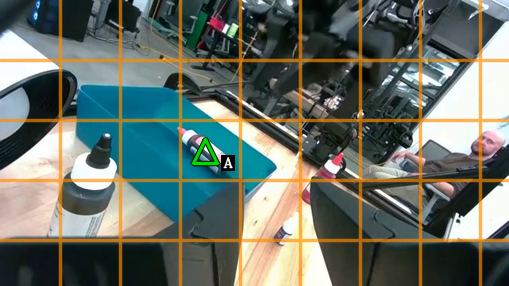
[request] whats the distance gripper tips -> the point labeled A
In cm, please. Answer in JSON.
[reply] {"value_cm": 33.7}
